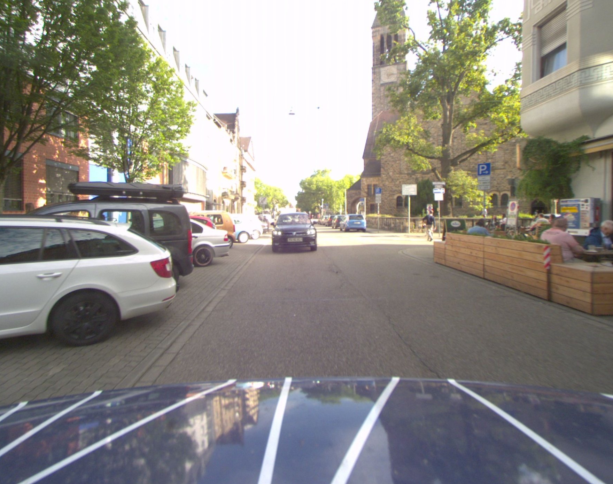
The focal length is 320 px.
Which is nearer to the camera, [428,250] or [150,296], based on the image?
[150,296]

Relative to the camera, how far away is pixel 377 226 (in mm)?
31468

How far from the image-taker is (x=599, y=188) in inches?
349

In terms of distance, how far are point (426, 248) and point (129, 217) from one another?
12828 mm

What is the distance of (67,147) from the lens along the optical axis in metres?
13.9

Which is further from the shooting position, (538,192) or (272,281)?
(538,192)

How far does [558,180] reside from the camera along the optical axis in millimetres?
9801

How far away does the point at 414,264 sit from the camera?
1003 cm

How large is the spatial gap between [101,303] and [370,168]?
46.9 meters

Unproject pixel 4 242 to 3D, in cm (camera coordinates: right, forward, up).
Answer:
(-326, 323, -1)

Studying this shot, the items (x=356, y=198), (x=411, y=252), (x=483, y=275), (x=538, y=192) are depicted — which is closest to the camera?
(x=483, y=275)

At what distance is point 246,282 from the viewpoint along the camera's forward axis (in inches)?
312

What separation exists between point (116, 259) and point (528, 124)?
1200 cm

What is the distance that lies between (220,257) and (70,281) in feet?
19.1

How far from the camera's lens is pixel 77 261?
3.51 meters

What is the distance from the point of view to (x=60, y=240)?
11.6ft

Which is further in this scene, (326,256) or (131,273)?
(326,256)

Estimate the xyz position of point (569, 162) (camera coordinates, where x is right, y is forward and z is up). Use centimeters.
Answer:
(741, 927, 228)

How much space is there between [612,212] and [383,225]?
20.5 metres

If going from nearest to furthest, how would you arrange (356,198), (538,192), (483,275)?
(483,275)
(538,192)
(356,198)

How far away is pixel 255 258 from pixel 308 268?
113 inches

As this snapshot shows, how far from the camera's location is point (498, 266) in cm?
659

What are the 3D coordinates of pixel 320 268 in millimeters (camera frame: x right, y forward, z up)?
(387, 9709, -768)
